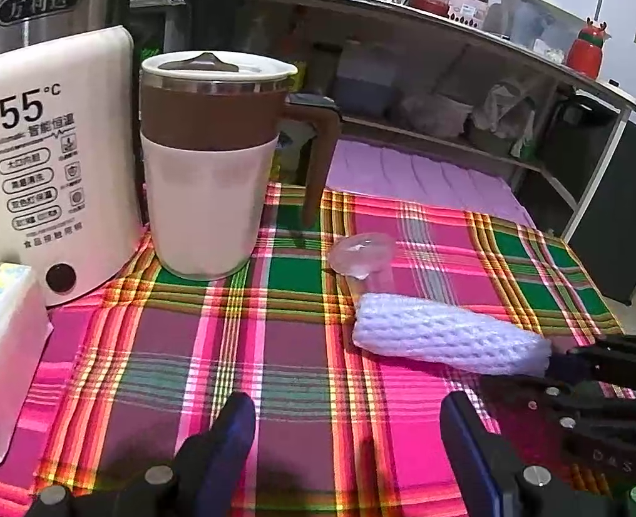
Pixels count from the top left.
Between pixel <117, 84> and pixel <162, 35>, the greater distance from the camera belongs to pixel <162, 35>.
Pixel <412, 194> sits 32.8 in from the camera.
Along the optical axis, pixel <497, 132> is offset behind pixel <313, 365> by 31.4 in.
